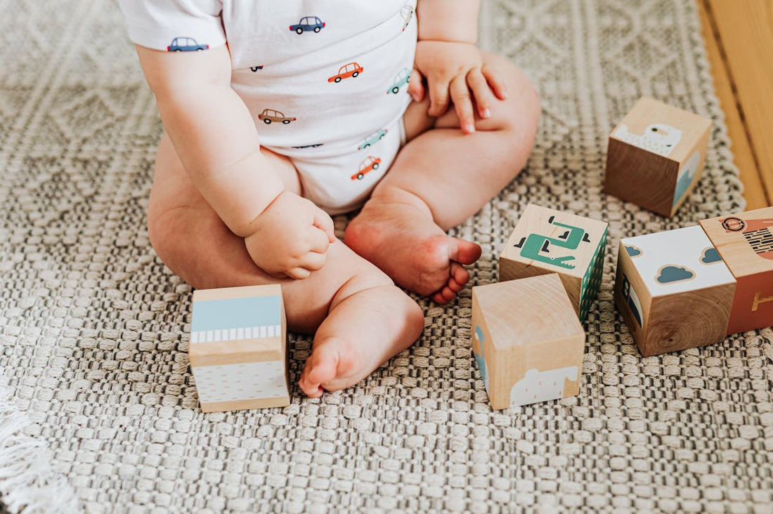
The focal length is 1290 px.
Query: Work out how far the block with striped awning illustration at [239, 347] is from the camera's viewpoint. Measure in centimeters.
Result: The block with striped awning illustration at [239, 347] sits about 83.5 centimetres away.
Query: Tell me how far into the scene the wooden block at [526, 340] sits, measured from the camera. Measure in centimeters.
Result: The depth is 83.1 centimetres.
Query: What's the distance to the spot at pixel [443, 191] from the camera position (centimeters)?
Result: 98.9 centimetres.
Query: farther from camera: the spot at pixel [622, 376] or the spot at pixel [51, 214]?
Result: The spot at pixel [51, 214] lies farther out.
Query: The spot at pixel [765, 161]: less than 62 centimetres from camera?
Result: no
Query: What is the true 3D distance from the block with striped awning illustration at [239, 347] to the wooden block at [526, 340] (centimeters)?
Result: They're about 18.6 centimetres apart.
